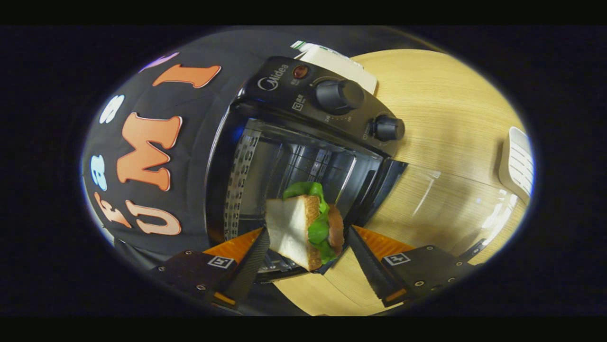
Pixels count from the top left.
Is the spot at pixel column 250, row 77 more remote from the camera than the spot at pixel column 363, row 257? Return JSON.
=> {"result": false}
Which of these two is further from the camera: the spot at pixel column 400, row 166, the spot at pixel column 374, row 264? Return JSON.
=> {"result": "spot at pixel column 400, row 166"}
How far apart are the spot at pixel column 405, row 97 and the spot at pixel column 400, row 166 in real space, point to point in millimeters? Return JSON.
=> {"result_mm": 116}
How far does the spot at pixel column 379, row 170 lie from the point of view of this shot in millimeters? Return JSON.
=> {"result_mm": 164}
In this picture, how far from the camera is the spot at pixel column 405, row 97 in millimeters? Return JSON.
=> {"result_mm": 154}
